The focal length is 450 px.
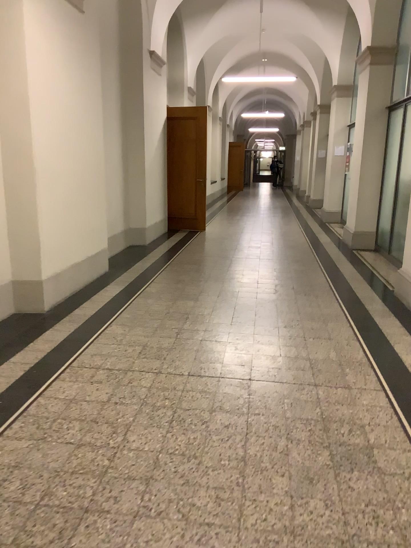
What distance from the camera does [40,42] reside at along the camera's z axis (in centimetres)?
375

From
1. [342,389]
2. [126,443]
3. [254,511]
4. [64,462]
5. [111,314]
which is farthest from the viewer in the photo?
[111,314]

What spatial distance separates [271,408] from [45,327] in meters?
2.02

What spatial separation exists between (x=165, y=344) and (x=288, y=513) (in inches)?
69.8

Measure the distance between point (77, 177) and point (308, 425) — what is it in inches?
135

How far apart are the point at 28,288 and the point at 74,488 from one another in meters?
2.46

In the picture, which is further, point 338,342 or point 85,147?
point 85,147

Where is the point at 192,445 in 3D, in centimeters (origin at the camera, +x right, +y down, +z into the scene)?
(-6, 85, 219)

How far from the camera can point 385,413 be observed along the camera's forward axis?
252cm

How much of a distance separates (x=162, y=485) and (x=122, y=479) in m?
0.18

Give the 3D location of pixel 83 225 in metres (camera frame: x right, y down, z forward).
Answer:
(-1.32, -0.47, 4.93)

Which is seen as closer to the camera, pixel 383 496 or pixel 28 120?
pixel 383 496

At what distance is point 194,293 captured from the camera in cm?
466

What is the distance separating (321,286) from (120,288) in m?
2.17

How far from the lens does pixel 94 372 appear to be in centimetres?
291

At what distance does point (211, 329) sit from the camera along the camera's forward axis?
371cm

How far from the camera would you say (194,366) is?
3047mm

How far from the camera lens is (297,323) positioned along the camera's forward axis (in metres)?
3.89

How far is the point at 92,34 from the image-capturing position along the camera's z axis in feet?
16.3

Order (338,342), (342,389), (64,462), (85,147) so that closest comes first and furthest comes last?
(64,462)
(342,389)
(338,342)
(85,147)

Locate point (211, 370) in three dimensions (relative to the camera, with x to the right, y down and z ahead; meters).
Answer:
(0.05, 0.67, 2.99)

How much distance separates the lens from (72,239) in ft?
15.3

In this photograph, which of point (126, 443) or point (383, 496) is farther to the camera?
point (126, 443)
